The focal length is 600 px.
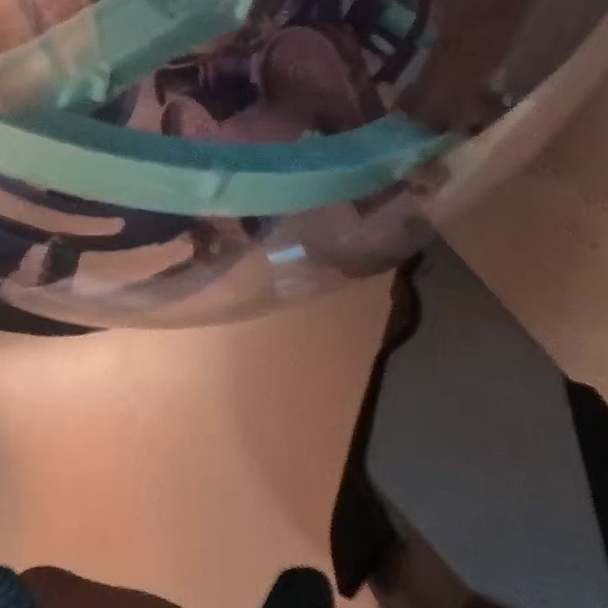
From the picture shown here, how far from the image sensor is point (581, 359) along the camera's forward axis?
159 millimetres

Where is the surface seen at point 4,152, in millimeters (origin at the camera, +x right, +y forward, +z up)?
(-34, 60, 17)

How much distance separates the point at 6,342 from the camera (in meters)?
0.362

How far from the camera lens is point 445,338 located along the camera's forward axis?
0.101 metres

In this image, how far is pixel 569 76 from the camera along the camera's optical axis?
0.278 ft

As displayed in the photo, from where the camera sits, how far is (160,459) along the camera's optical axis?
0.880 ft

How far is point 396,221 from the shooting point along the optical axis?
87mm

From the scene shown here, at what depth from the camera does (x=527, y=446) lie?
8.5cm

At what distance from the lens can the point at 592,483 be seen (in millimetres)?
83

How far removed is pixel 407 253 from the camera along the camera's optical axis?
10.0cm
